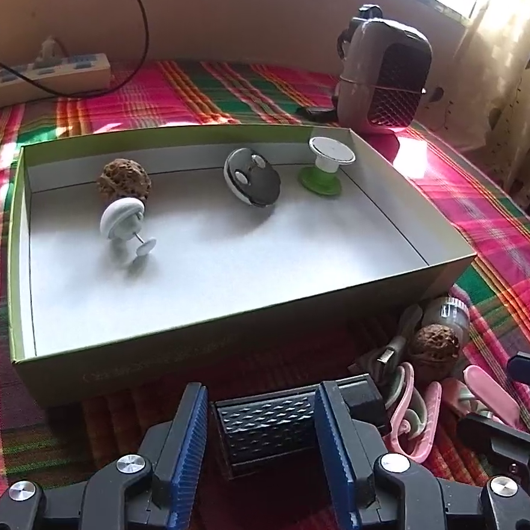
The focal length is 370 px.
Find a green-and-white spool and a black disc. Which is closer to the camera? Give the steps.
Green-and-white spool: at (324, 166), depth ~ 24.6 cm
Black disc: at (252, 178), depth ~ 22.0 cm
Compare the depths: 22.0 < 24.6
Answer: black disc
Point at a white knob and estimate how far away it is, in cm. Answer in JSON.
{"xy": [124, 224], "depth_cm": 17.2}
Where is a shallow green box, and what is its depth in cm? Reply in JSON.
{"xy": [165, 365], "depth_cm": 13.3}
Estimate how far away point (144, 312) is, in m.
0.162
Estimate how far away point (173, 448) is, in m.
0.085
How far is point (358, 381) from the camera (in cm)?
13.8
